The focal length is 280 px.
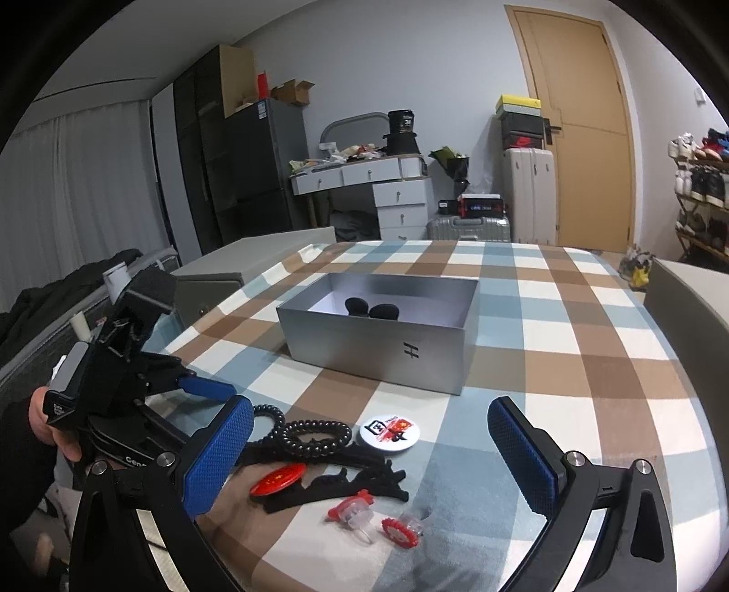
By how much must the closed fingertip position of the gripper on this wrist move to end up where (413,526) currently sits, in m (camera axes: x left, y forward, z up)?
(-0.020, -0.013, -0.074)

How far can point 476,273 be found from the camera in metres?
0.44

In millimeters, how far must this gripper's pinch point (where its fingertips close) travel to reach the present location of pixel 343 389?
122

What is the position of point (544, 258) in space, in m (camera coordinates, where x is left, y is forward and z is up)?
(-0.337, 0.469, 0.114)

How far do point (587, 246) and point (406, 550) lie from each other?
8.088ft

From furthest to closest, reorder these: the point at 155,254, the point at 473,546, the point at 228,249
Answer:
the point at 155,254
the point at 228,249
the point at 473,546

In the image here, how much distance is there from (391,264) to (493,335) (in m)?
0.29

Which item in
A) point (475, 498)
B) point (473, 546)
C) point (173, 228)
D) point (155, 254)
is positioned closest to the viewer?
point (473, 546)

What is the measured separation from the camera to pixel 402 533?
11.2 cm

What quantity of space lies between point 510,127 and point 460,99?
0.56 metres

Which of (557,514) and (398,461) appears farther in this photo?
(398,461)

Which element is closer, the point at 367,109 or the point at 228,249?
the point at 228,249

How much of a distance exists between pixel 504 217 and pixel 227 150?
222.2 cm

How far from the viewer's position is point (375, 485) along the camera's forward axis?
5.81 inches

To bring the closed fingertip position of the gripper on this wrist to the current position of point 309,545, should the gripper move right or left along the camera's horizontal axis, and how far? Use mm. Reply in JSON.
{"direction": "left", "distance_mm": 38}

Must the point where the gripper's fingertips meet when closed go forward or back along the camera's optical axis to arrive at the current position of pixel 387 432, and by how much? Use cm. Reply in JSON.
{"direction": "forward", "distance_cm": 5.4}

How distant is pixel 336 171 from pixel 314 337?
174.6 centimetres

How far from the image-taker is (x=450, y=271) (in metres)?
0.46

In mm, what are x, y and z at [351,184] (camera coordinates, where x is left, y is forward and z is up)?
(140, 1697, 869)

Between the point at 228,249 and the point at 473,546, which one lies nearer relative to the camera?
the point at 473,546

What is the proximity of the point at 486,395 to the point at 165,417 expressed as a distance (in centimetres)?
31.7

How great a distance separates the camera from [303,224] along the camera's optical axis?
2.10 m

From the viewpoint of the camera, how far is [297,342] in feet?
0.91

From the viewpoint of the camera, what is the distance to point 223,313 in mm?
439

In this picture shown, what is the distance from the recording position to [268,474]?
0.16 metres

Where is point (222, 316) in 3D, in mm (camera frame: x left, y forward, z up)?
(256, 432, 1)

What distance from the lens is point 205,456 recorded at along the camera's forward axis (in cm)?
6.6
